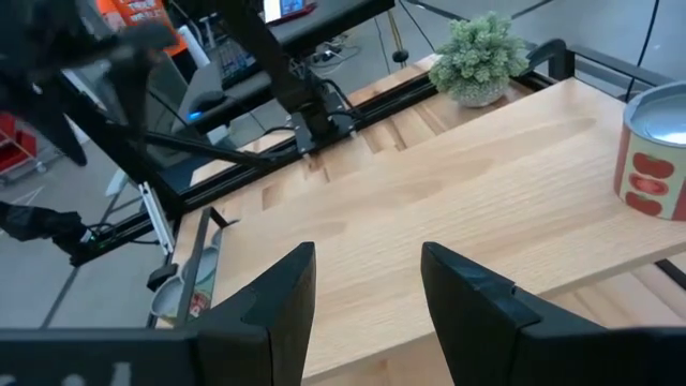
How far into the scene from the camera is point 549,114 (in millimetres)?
326

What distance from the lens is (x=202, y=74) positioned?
133.0 centimetres

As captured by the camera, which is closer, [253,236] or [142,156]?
[253,236]

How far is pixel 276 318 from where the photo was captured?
6.3 centimetres

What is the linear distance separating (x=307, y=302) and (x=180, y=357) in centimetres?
5.4

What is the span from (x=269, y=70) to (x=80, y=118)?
338 millimetres

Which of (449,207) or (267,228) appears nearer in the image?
(449,207)

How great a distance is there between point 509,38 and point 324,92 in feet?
1.11

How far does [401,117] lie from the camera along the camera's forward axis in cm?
69.8

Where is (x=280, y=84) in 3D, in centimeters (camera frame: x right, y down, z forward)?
(-10.8, -20.0, 62.4)

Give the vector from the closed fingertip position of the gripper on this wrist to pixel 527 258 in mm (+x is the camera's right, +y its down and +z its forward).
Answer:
(116, 24, 124)

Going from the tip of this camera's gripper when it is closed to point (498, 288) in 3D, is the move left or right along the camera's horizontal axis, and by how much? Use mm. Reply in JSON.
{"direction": "right", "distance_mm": 23}

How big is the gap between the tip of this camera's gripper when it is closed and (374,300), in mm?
160

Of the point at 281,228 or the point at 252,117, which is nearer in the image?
the point at 281,228

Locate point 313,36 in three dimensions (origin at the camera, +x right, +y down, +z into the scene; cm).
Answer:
(-7.5, -44.1, 96.7)

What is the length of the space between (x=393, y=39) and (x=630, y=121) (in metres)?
1.35

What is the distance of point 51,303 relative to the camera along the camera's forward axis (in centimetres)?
217.9

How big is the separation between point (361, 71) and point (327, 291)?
277.1cm

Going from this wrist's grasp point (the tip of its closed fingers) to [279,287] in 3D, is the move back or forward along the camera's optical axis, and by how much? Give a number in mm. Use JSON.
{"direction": "back", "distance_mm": 35}

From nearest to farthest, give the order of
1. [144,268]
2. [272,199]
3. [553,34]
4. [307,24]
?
[272,199]
[307,24]
[144,268]
[553,34]

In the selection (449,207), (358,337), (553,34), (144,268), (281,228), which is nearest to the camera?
(358,337)

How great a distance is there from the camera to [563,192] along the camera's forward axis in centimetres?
25.9

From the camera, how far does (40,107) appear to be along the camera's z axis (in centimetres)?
29.0

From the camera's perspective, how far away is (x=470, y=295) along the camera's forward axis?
0.245 ft

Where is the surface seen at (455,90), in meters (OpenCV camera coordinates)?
(0.188, -0.173, 0.573)

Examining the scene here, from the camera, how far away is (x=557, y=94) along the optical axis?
0.34 meters

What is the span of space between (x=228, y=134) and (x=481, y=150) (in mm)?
883
